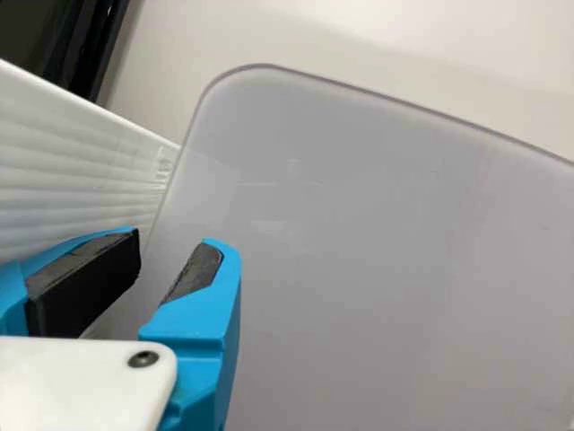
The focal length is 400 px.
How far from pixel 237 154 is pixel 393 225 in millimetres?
104

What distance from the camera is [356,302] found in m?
0.25

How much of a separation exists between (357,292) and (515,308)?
92 mm

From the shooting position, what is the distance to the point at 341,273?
0.25m

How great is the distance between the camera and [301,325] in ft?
0.82

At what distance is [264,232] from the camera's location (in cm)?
24.7

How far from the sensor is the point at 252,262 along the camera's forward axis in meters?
0.25

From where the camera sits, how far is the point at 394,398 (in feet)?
0.81

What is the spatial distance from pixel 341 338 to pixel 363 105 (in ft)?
0.46

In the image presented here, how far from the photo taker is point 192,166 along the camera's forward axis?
250mm

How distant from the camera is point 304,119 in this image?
0.791 feet

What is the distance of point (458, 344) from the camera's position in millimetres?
243

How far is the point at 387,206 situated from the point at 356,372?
103 millimetres

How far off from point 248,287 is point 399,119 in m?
0.14

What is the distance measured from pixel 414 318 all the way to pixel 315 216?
86 mm

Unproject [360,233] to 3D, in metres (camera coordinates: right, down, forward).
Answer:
(0.044, 0.011, 0.244)

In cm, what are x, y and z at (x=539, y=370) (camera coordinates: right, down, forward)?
(15.0, 9.2, 24.0)

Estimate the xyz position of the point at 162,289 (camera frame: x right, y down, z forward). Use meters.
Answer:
(-0.078, 0.047, 0.255)
